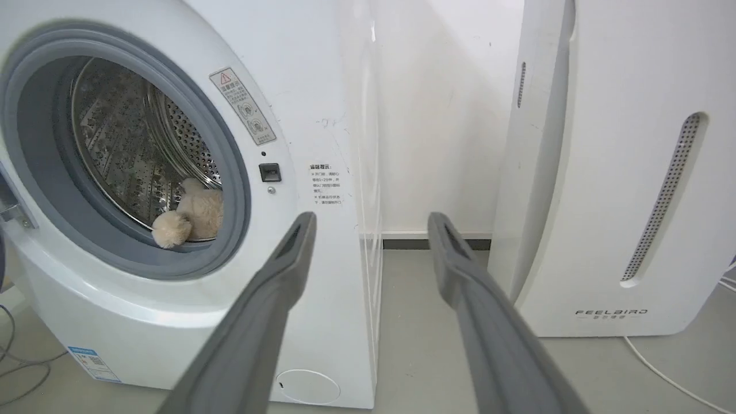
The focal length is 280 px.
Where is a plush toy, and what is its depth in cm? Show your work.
Pixel: (192, 223)
Opposite edges: (170, 248), (213, 189)
Size in pixels = sqrt((213 - 170)^2 + (248 - 189)^2) = 73 px
Physical size: about 13.7 cm
Distance = focal length * physical size / size in pixels = 280 * 13.7 / 73 = 52.5 cm
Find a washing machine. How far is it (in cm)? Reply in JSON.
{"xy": [182, 102], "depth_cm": 28.8}
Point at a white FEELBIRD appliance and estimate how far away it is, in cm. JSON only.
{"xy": [614, 245], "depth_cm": 47.9}
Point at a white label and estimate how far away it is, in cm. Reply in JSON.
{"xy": [223, 78], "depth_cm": 27.8}
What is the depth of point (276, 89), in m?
0.261
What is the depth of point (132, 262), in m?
0.416
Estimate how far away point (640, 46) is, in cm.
34.7
